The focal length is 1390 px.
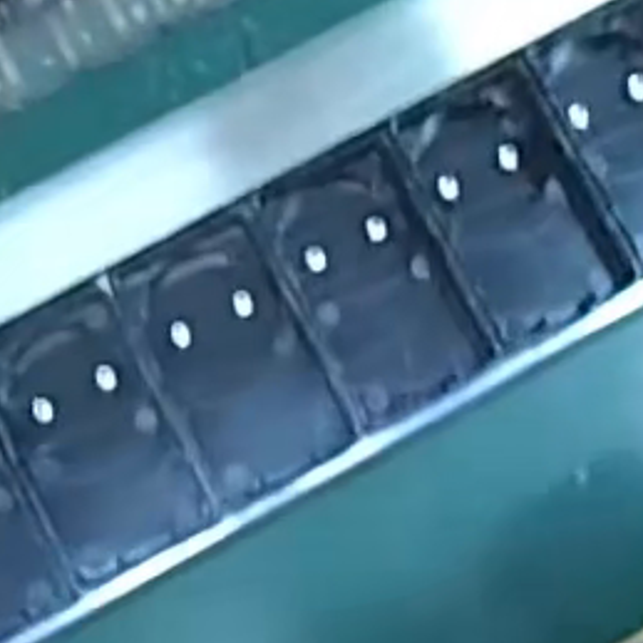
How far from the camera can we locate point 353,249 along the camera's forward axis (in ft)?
1.277

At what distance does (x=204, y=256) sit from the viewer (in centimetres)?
38.3

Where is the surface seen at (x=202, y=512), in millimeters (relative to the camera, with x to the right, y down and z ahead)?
(-32, 51, 367)

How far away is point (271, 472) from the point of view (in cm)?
36.7

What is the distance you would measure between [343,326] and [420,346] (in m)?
0.022

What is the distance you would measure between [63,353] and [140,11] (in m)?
0.132

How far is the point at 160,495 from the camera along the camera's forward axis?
1.204 feet

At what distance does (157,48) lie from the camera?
1.503 feet

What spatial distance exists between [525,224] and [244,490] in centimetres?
10.8

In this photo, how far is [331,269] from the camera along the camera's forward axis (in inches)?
15.29

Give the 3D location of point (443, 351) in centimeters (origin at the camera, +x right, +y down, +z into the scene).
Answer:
(3.3, 0.8, 37.7)

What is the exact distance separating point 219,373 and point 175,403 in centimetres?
1.5

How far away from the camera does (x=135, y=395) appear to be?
380 mm

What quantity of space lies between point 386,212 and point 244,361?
0.058 meters

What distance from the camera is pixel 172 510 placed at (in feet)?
1.201

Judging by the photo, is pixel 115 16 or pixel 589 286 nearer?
pixel 589 286

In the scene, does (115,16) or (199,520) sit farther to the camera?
(115,16)

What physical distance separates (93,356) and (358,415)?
76 mm

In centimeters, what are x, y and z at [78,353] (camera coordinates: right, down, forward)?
(-6.7, 0.9, 38.0)

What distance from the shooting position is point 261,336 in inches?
15.12

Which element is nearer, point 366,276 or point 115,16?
point 366,276
